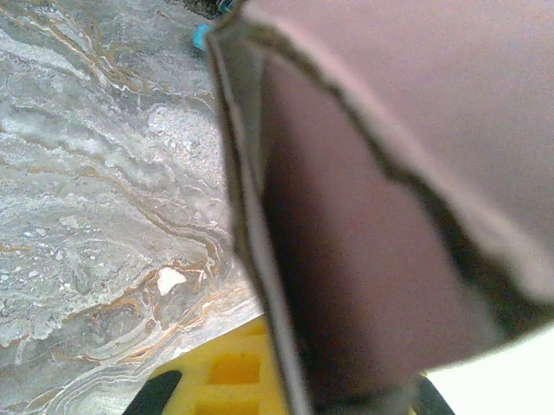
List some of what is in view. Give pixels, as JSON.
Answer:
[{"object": "pink-brown cardboard", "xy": [389, 216]}]

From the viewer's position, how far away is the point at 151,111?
0.255 meters

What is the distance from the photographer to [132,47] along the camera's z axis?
0.252 m

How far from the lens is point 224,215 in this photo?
28.7cm

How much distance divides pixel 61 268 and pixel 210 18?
245mm

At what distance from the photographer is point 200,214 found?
0.271m

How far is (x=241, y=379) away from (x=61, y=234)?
182 millimetres

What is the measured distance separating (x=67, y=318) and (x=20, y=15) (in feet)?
0.611

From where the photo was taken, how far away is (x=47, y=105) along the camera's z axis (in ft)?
0.682

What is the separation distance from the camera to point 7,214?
0.614 ft

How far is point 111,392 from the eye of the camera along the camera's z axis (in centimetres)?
20.9

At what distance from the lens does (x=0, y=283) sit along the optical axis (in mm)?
181

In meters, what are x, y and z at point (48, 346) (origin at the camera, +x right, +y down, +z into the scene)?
(-0.132, 0.079, 0.191)

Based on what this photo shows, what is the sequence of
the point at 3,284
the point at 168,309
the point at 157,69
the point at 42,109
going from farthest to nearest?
the point at 157,69 → the point at 168,309 → the point at 42,109 → the point at 3,284

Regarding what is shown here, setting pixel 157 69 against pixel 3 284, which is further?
pixel 157 69

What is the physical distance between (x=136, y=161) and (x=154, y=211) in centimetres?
3.8

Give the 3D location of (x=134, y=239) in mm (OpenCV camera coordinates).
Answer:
(-101, 22, 233)
